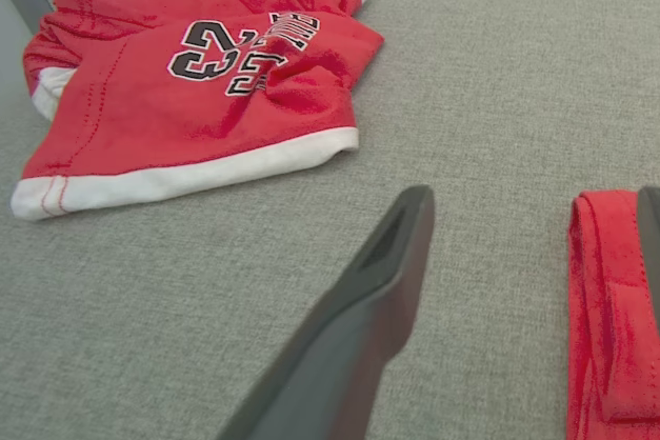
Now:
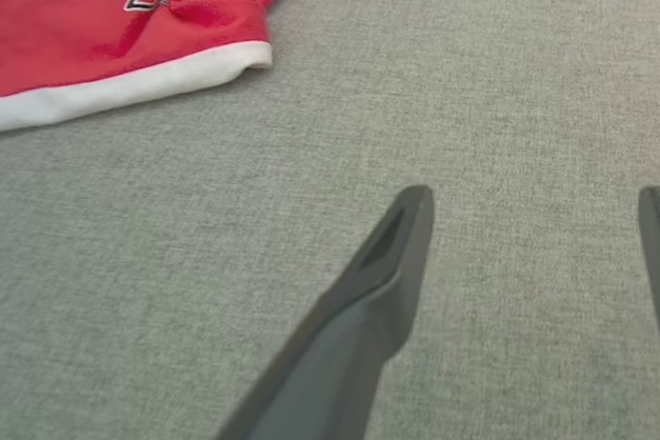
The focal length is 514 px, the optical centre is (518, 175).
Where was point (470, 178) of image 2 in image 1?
[547, 265]
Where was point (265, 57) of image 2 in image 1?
[354, 141]
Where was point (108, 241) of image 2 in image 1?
[215, 319]
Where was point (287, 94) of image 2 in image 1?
[373, 176]
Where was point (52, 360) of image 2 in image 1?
[165, 436]
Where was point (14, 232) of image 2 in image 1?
[126, 307]
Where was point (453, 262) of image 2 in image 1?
[535, 350]
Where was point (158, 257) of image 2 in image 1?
[261, 336]
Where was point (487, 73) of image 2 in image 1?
[557, 158]
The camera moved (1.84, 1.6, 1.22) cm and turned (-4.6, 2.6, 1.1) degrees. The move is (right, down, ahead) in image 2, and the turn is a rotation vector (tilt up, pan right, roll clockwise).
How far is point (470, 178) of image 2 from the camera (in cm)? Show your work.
Match in image 1: (547, 265)
Lens distortion: small
Without the rotation = (547, 265) rotated by (4.6, -2.6, -1.1) degrees = (525, 223)
Disparity in x = 525 - 470 = 55 px
Pixels from centre = 525 - 518 = 7 px
Depth = (focal length * move right - pixels from centre * move ahead) / disparity = (514 * 1.84 - 7 * 1.22) / 55 = (945.76 - 8.54) / 55 = 937.22 / 55 = 17.0 cm
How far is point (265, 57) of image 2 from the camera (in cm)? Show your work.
Match in image 1: (354, 141)
Lens distortion: small
Without the rotation = (354, 141) rotated by (4.6, -2.6, -1.1) degrees = (325, 102)
Disparity in x = 325 - 265 = 60 px
Pixels from centre = 325 - 518 = -193 px
Depth = (focal length * move right - pixels from centre * move ahead) / disparity = (514 * 1.84 - (-193) * 1.22) / 60 = (945.76 - (-235.46)) / 60 = 1181.22 / 60 = 19.7 cm
